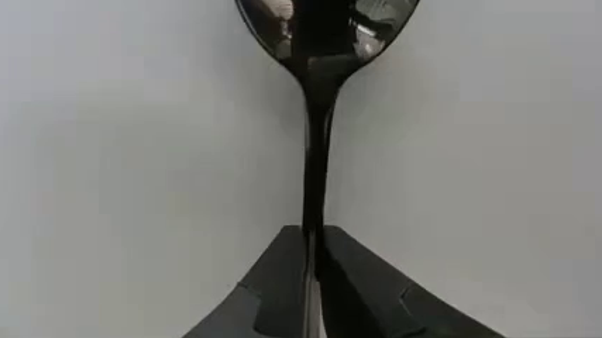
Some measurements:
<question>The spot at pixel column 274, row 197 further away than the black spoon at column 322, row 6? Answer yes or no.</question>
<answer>Yes</answer>
